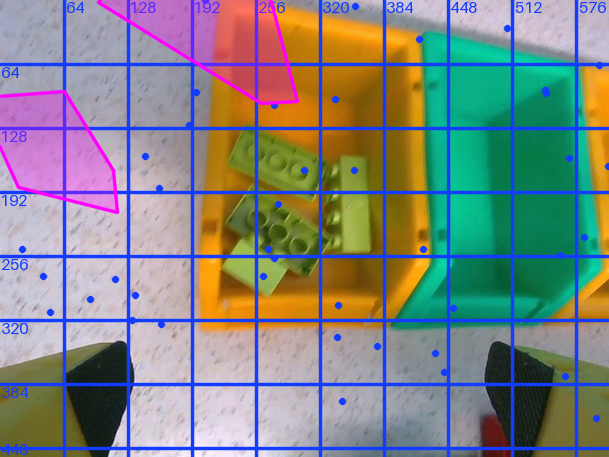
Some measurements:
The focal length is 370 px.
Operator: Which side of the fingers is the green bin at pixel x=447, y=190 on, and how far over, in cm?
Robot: right: 7.6
